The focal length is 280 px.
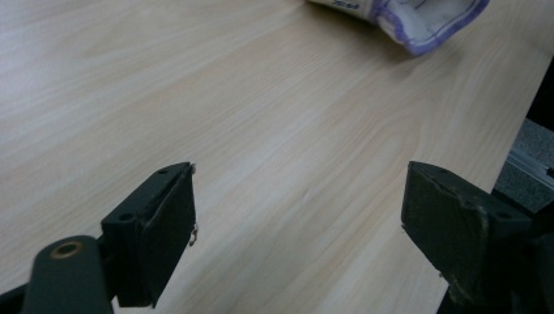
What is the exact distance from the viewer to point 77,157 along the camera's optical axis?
0.141 meters

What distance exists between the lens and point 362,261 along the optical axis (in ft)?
0.444

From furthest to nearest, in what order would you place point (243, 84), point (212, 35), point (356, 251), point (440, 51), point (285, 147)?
1. point (440, 51)
2. point (212, 35)
3. point (243, 84)
4. point (285, 147)
5. point (356, 251)

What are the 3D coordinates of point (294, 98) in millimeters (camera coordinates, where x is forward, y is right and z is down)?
(190, 12, -39)

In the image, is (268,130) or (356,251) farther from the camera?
(268,130)

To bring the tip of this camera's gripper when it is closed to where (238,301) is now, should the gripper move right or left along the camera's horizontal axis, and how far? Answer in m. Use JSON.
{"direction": "left", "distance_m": 0.026}

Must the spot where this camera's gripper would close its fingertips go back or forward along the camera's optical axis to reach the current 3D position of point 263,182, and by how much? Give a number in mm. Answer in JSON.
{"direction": "forward", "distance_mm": 37}

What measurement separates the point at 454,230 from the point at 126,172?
14.0 cm

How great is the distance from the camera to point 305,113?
0.184 metres

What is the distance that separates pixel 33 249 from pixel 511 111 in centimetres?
31.3

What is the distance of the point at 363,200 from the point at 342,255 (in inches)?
1.34

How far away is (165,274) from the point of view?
0.074 meters

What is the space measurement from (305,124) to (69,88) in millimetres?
141

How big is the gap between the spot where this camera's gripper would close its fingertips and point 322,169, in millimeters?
50

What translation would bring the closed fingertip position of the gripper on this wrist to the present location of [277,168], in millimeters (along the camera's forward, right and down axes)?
(44, -9, -1)

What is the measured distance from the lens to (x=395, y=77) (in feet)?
0.728

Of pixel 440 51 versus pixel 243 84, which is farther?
pixel 440 51

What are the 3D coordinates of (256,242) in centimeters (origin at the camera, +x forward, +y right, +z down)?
(13.2, -0.9, 4.0)

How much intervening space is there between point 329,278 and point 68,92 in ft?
0.575

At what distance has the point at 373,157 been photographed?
0.172 meters

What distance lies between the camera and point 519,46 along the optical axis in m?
0.285

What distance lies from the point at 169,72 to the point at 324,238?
14.2 cm

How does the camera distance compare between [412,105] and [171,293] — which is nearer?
[171,293]

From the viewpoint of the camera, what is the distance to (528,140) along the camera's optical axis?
983 mm

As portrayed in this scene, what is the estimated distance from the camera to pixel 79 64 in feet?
0.577

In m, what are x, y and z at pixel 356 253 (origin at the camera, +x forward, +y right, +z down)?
(0.137, 0.038, 0.046)

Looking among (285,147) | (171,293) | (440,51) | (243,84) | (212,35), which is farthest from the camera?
(440,51)
